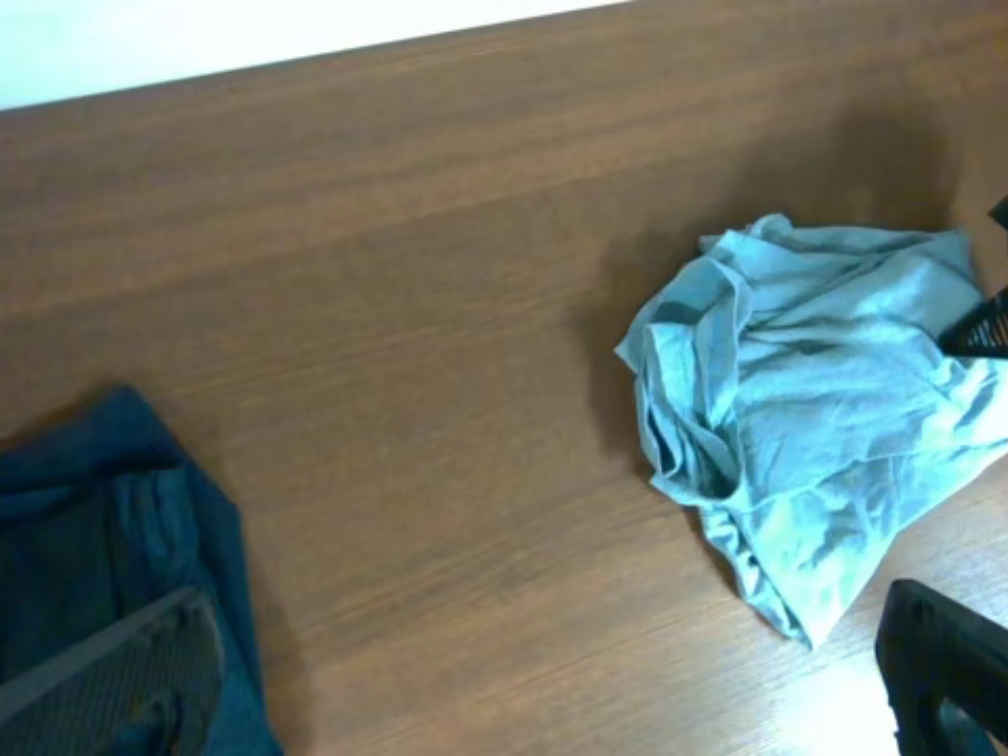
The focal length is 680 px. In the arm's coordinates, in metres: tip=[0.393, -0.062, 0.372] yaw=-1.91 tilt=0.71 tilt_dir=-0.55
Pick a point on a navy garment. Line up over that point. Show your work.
Navy garment: at (40, 544)
Where the gripper would land: (453, 556)
Error right in the image ≈ -0.232 m
Error up in the image ≈ 0.006 m
Image right, in the arm's axes = (cos(yaw), sin(yaw)) = (cos(-1.91), sin(-1.91)) = (-0.333, -0.943)
Image up, in the arm's axes = (-sin(yaw), cos(yaw)) = (0.943, -0.333)
Move = error right * image right + error up * image up = -0.232 * (-0.333, -0.943) + 0.006 * (0.943, -0.333) = (0.083, 0.217) m
Target = tip + move = (0.393, -0.062) + (0.083, 0.217) = (0.476, 0.155) m
Distance to move = sqrt(0.083^2 + 0.217^2) = 0.232 m
Already lined up (within 0.02 m)? 0.232 >= 0.02, so no
